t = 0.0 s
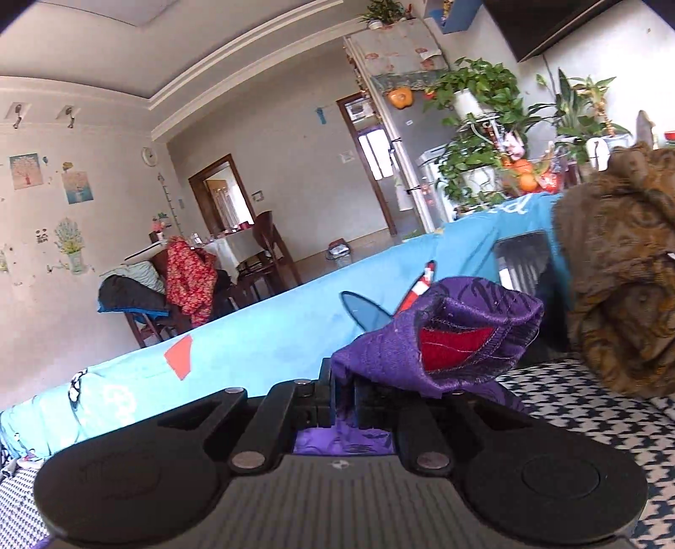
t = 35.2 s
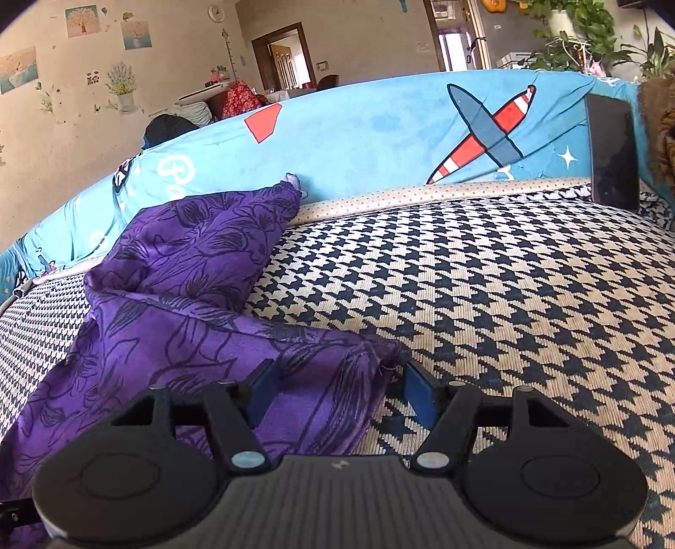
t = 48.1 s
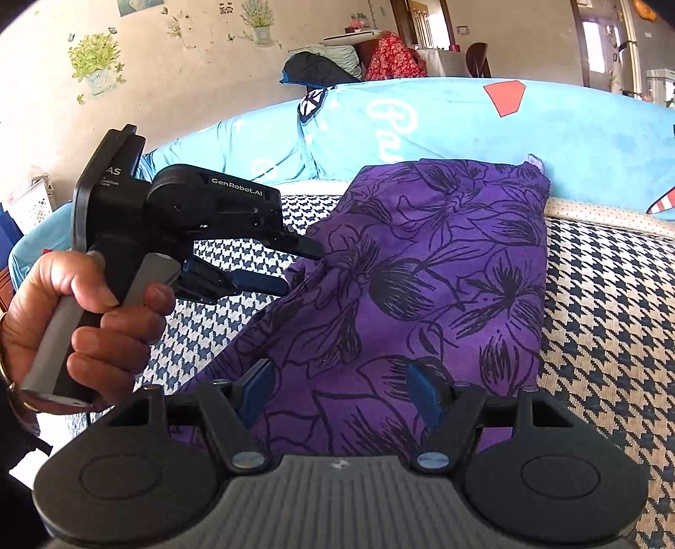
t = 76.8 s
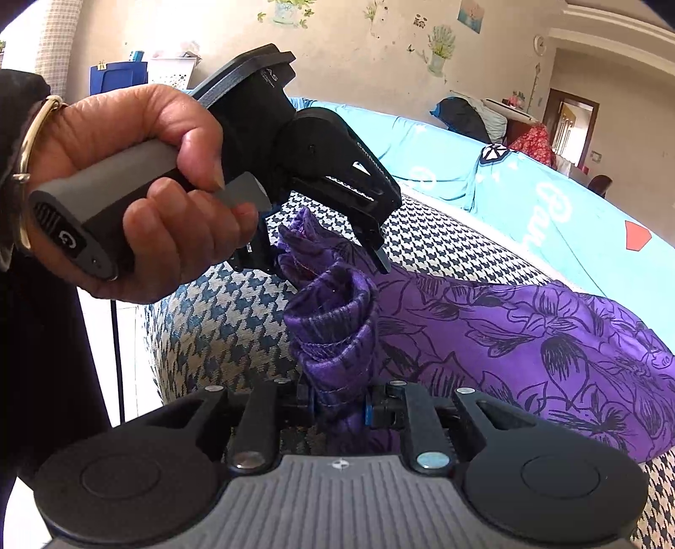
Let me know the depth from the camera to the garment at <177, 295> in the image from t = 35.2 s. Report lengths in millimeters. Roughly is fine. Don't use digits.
Two hundred eleven millimetres

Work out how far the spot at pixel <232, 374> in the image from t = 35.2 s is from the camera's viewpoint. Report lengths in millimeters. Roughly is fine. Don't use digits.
One hundred sixty millimetres

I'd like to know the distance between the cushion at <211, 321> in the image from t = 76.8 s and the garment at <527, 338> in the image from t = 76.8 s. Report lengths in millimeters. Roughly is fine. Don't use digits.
Two hundred seventy-five millimetres

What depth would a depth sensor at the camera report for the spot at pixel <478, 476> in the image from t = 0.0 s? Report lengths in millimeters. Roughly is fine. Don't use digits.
Forty-eight millimetres

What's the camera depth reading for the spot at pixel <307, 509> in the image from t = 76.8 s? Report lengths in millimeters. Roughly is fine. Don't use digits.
Forty-four millimetres

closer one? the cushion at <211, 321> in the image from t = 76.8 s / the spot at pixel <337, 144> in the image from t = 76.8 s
The spot at pixel <337, 144> in the image from t = 76.8 s

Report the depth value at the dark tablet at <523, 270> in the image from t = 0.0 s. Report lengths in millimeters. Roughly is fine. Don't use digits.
Three hundred thirty-eight millimetres

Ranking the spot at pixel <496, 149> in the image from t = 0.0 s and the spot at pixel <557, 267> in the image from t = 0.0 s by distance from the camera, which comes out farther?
The spot at pixel <496, 149> in the image from t = 0.0 s

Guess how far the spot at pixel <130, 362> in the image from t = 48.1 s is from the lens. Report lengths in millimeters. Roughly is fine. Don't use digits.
One hundred thirty-eight millimetres

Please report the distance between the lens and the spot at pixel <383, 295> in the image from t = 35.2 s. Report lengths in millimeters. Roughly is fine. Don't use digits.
Two hundred twenty-seven millimetres

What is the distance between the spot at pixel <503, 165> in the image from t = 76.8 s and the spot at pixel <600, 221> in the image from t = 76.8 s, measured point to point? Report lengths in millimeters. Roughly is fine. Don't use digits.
Two hundred twenty-two millimetres

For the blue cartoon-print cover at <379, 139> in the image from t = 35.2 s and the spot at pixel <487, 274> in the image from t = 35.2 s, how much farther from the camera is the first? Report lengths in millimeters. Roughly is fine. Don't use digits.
One hundred fifty-eight millimetres

